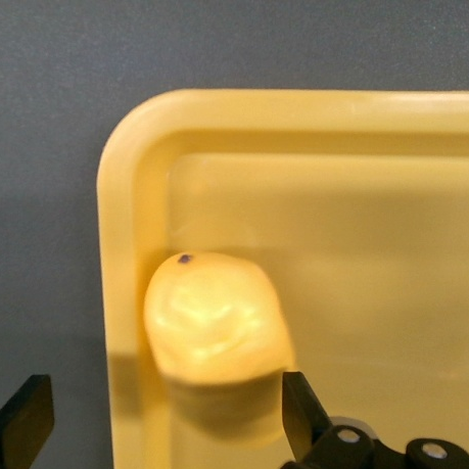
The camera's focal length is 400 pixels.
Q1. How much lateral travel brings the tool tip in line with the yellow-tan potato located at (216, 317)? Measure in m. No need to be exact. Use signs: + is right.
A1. +0.02

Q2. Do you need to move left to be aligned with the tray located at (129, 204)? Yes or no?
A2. Yes.

